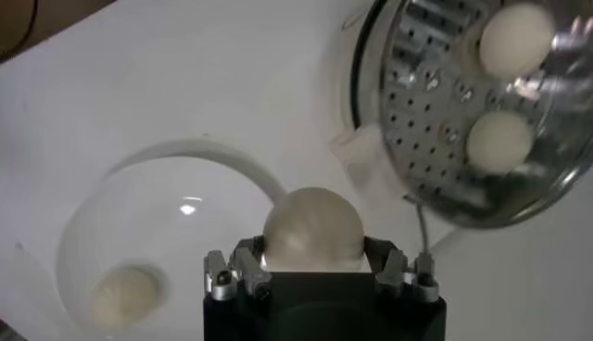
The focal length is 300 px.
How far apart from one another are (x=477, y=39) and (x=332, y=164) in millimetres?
250

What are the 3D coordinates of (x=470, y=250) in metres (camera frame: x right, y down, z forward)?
(0.298, 0.138, 0.527)

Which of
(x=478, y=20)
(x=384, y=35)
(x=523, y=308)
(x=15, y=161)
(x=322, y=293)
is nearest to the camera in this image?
(x=322, y=293)

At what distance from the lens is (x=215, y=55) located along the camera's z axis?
411 mm

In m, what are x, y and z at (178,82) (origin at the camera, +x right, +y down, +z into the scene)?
(-0.163, -0.120, 0.405)

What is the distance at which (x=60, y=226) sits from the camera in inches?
15.72

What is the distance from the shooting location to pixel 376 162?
0.292 m

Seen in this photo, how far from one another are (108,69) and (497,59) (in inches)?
18.30

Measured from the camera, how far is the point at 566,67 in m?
0.370

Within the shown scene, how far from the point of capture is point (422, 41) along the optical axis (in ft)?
1.073

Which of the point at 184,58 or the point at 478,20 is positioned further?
the point at 184,58

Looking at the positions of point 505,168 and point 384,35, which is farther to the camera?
point 505,168

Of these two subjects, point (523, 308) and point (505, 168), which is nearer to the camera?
point (505, 168)

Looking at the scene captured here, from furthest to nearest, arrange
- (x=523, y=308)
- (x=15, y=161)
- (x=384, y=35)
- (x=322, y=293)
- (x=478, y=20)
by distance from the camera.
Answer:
(x=523, y=308) > (x=15, y=161) > (x=478, y=20) > (x=384, y=35) > (x=322, y=293)

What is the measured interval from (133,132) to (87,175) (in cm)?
8.2

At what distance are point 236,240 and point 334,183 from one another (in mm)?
177

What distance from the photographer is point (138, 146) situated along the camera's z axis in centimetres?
40.7

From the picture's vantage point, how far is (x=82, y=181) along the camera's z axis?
1.298 ft

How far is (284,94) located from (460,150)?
9.79 inches

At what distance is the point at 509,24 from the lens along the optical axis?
1.037 ft

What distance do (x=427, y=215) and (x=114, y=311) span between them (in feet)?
1.716

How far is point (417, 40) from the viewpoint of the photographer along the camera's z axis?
325mm

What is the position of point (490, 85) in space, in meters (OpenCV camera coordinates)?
(0.228, -0.103, 0.360)
